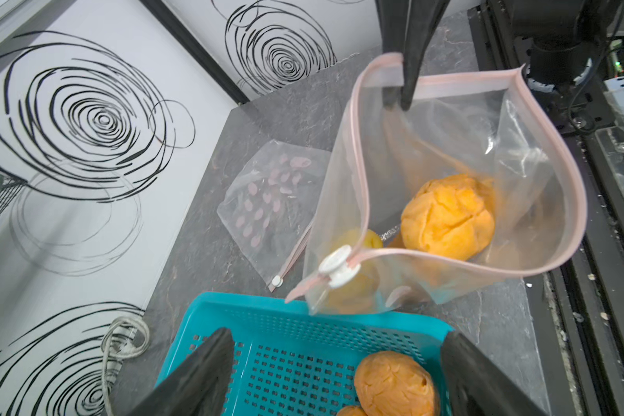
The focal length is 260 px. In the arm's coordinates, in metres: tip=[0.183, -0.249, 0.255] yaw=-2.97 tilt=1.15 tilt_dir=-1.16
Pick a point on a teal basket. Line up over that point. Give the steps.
Teal basket: pixel (299, 353)
Where the gripper would land: (456, 373)
Error right in the image ≈ -0.196 m
Error up in the image ≈ 0.026 m
Image right, in the arm's axes = (cos(yaw), sin(yaw)) = (cos(-2.97), sin(-2.97)) = (-0.985, -0.171)
Image up, in the arm's axes = (-sin(yaw), cos(yaw)) = (0.171, -0.985)
Move = error right * image right + error up * image up = -0.196 * (-0.985, -0.171) + 0.026 * (0.171, -0.985) = (0.198, 0.008) m
Target = tip + move = (0.183, -0.249) + (0.198, 0.008) = (0.381, -0.241) m
Distance to move = sqrt(0.198^2 + 0.008^2) = 0.198 m
Lined up to begin with (within 0.02 m)? 0.198 >= 0.02, so no
